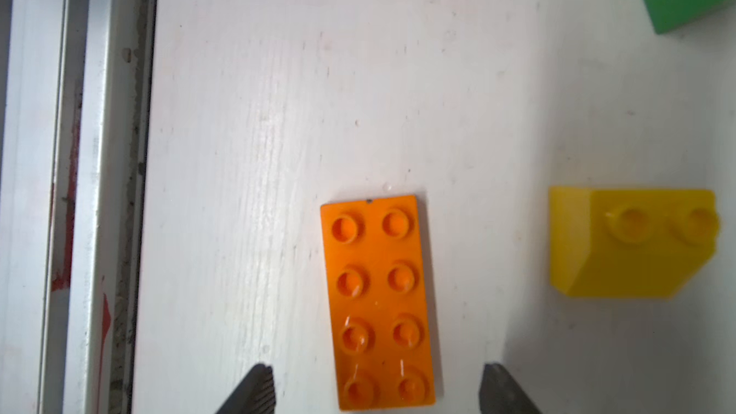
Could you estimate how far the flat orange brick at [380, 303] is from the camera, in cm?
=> 12.1cm
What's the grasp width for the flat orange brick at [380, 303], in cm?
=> 3.2cm
